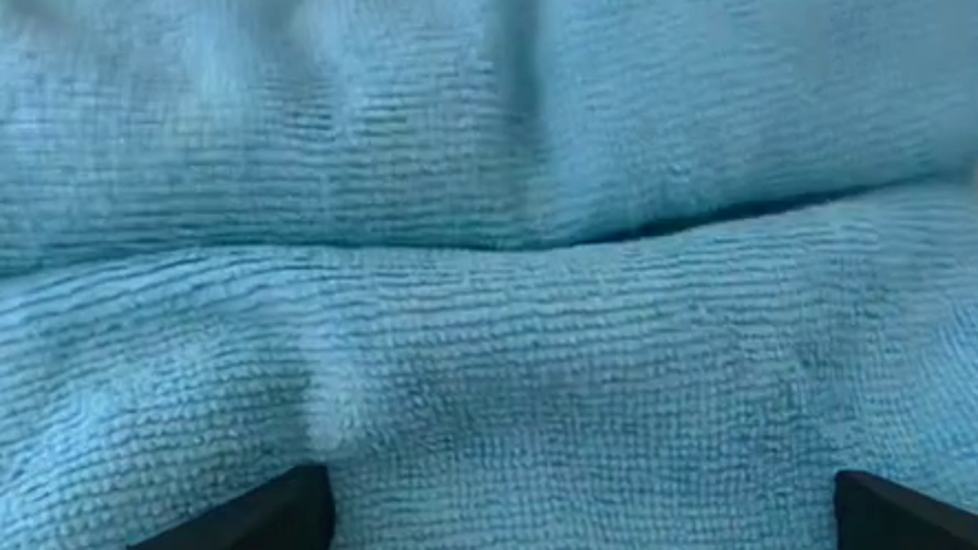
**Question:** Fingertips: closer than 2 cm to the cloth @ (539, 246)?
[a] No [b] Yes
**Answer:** [a]

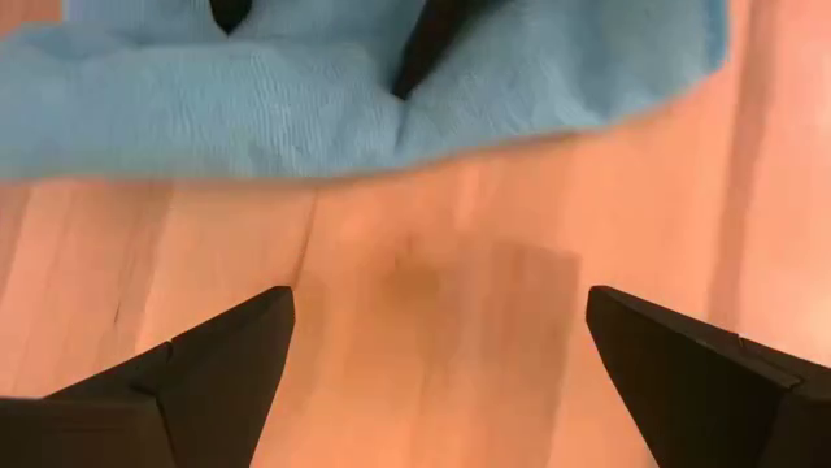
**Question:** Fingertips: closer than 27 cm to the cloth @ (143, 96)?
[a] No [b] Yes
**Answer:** [b]

